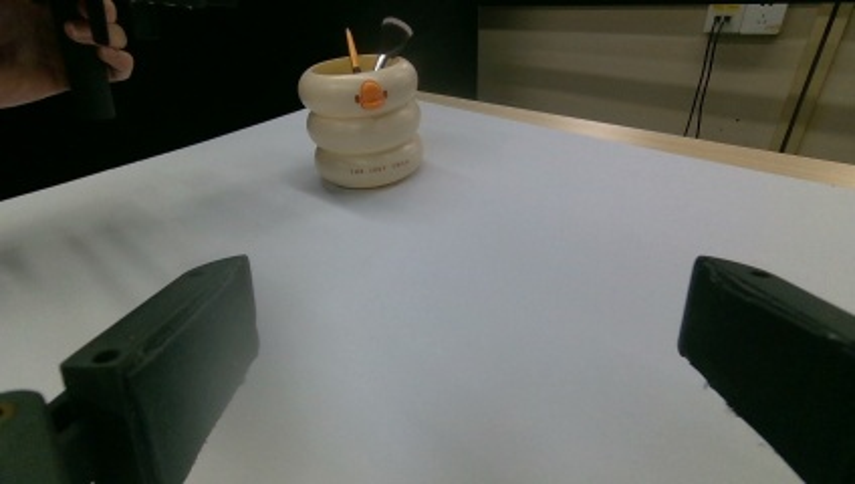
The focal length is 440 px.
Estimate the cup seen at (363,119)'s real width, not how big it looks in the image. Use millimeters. 99
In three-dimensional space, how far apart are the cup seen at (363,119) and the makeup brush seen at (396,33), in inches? 3.4
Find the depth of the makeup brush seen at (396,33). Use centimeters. 37.4
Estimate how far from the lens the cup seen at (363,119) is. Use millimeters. 353
